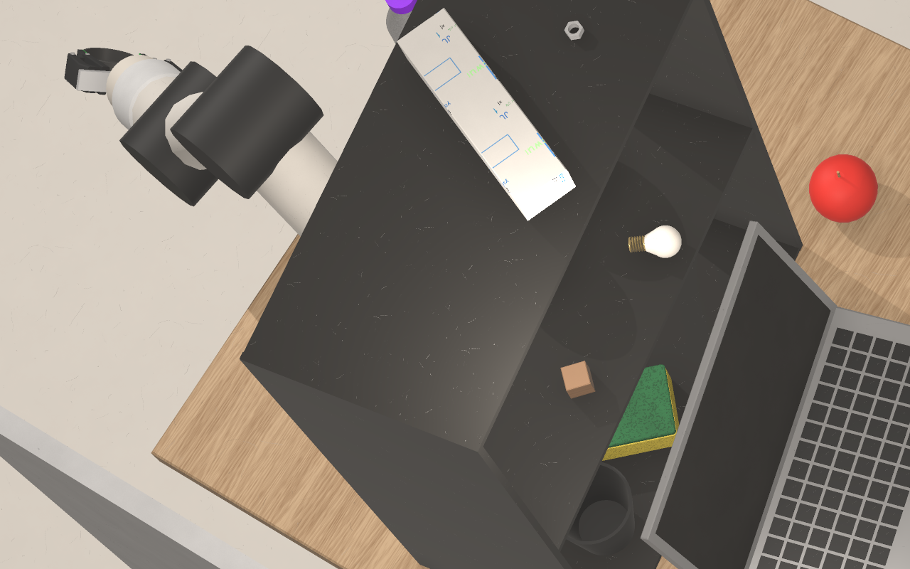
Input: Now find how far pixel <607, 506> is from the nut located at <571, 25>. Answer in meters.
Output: ~0.61 meters.
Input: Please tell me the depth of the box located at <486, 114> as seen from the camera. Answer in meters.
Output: ~2.55 meters.
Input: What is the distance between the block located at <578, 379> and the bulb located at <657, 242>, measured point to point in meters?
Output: ~0.14 meters.
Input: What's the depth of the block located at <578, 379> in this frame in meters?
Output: ~2.77 meters.
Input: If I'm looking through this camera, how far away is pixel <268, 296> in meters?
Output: ~3.21 meters.
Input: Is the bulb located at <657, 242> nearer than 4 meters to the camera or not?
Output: Yes.
